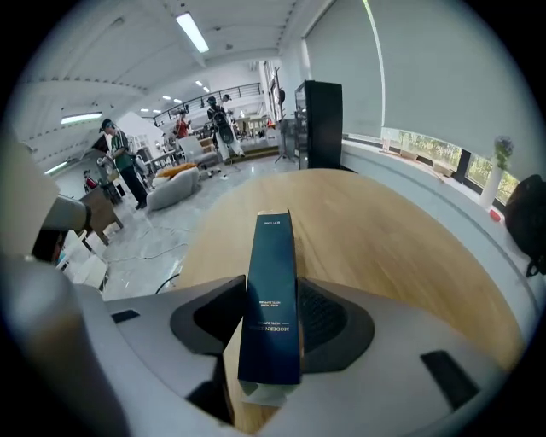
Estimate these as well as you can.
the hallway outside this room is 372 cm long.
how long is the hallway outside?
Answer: the hallway is 372 cm long.
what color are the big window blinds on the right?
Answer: the blinds are a grayish color.
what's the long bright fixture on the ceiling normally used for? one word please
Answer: lighting
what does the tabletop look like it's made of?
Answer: light wood
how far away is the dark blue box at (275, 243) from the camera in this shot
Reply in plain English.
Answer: The photo places the dark blue box at (275, 243) at a depth of 119 millimetres.
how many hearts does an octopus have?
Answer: an octopus has three hearts.
